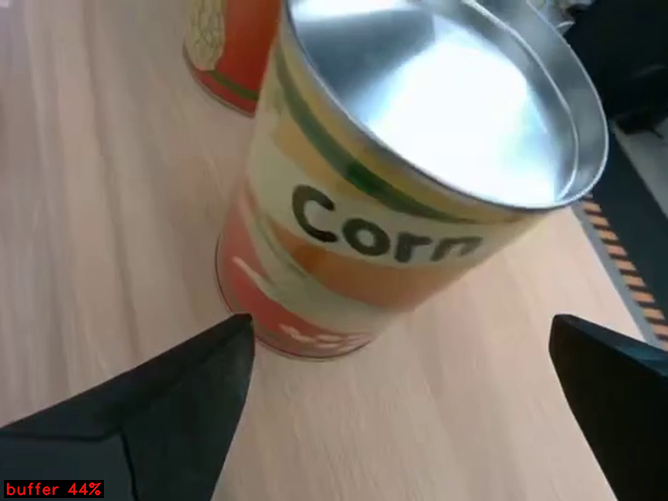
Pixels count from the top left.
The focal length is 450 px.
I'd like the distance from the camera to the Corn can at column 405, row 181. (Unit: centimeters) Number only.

8.2

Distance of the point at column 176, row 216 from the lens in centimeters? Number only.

20.7

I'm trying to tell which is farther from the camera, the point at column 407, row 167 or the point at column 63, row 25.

point at column 63, row 25

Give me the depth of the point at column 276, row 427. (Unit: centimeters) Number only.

13.9

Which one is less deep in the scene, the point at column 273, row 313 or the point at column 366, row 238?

point at column 366, row 238

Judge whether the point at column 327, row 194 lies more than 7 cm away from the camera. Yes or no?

Yes.

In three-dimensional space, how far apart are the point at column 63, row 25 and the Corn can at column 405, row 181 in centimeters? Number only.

23.6

